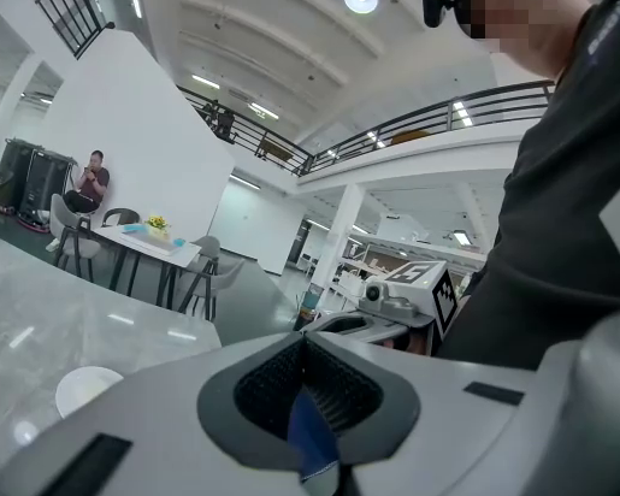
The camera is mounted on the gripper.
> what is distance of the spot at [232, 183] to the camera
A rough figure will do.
475 centimetres
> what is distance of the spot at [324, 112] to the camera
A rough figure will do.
496 centimetres
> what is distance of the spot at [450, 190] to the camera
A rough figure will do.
235 centimetres
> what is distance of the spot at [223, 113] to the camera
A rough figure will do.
364 centimetres
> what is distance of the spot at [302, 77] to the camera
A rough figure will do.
419 centimetres
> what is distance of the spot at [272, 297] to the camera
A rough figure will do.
345 centimetres
